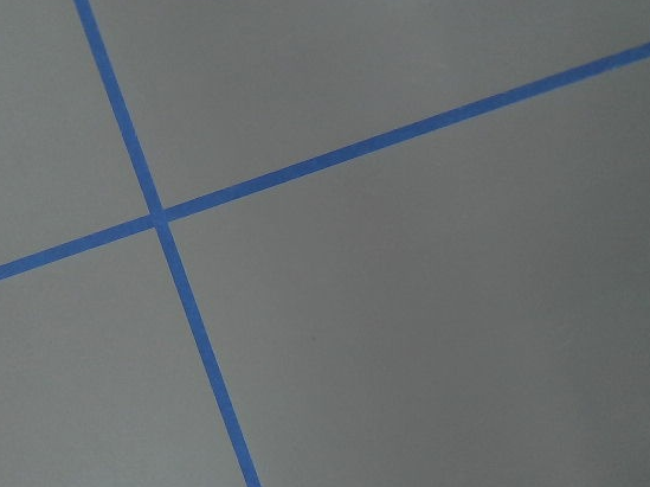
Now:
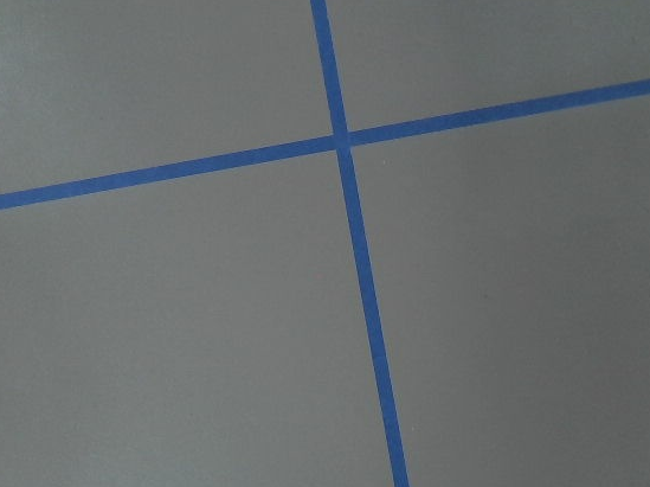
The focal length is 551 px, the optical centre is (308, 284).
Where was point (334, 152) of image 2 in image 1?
[153, 229]
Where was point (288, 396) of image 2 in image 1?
[149, 457]
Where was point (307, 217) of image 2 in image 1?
[138, 292]
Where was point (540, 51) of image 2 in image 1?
[327, 108]
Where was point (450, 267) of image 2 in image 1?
[277, 317]
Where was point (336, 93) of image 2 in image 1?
[146, 175]
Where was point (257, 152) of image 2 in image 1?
[82, 240]
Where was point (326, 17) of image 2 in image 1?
[124, 106]
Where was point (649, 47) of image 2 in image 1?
[427, 89]
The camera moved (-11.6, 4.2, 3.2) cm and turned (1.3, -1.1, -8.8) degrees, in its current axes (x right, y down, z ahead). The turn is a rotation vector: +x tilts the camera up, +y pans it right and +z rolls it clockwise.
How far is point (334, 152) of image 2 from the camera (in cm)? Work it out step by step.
In image 1: (153, 229)
Lens distortion: small
Corrected for the turn = (153, 229) rotated by (-1.3, 1.1, 8.8) degrees = (174, 220)
Shift in x = 174 - 334 = -160 px
Pixels from centre = 174 - 308 = -134 px
Depth = (focal length · move right - pixels from centre · move ahead) / shift = (551 · (-11.6) - (-134) · 3.2) / (-160) = (-6391.6 - (-428.8)) / (-160) = -5962.8 / (-160) = 37.3 cm
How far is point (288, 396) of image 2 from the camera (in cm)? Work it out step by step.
In image 1: (149, 457)
Lens distortion: small
Corrected for the turn = (149, 457) rotated by (-1.3, 1.1, 8.8) degrees = (134, 444)
Shift in x = 134 - 288 = -154 px
Pixels from centre = 134 - 308 = -174 px
Depth = (focal length · move right - pixels from centre · move ahead) / shift = (551 · (-11.6) - (-174) · 3.2) / (-154) = (-6391.6 - (-556.8)) / (-154) = -5834.8 / (-154) = 37.9 cm
